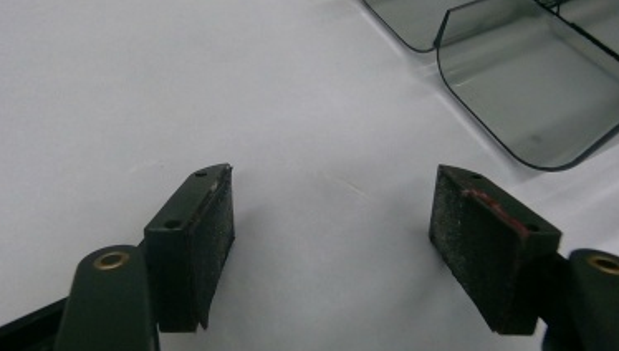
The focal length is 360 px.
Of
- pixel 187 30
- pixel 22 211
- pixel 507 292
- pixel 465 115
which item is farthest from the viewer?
pixel 187 30

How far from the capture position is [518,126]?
0.421 feet

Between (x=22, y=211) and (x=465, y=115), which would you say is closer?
(x=22, y=211)

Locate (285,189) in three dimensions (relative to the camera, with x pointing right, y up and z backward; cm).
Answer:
(-0.8, -0.5, -11.6)

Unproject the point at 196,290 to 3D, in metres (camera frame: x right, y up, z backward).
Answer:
(-0.021, -0.021, -0.064)

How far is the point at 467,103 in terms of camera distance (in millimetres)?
133

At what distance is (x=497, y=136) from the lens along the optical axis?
0.126m

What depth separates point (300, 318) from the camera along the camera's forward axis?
0.318ft

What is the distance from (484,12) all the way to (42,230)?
0.165 metres

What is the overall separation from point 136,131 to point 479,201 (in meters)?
0.112

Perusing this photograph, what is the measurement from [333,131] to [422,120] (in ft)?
0.108

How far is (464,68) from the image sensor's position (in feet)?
0.465

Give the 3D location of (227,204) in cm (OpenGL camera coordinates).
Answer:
(-2.1, -0.7, -9.0)

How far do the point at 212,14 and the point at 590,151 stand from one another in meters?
0.157

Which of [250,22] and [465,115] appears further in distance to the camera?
[250,22]

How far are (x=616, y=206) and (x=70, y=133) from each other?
0.185 metres

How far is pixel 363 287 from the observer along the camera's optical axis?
0.101 m

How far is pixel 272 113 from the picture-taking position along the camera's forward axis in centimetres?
13.2

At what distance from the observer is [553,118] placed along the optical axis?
13.1 cm

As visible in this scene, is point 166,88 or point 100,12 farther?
point 100,12

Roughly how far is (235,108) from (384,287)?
0.080m

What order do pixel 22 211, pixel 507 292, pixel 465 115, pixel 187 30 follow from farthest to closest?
pixel 187 30 > pixel 465 115 > pixel 22 211 > pixel 507 292

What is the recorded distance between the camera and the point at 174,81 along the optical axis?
0.456 ft
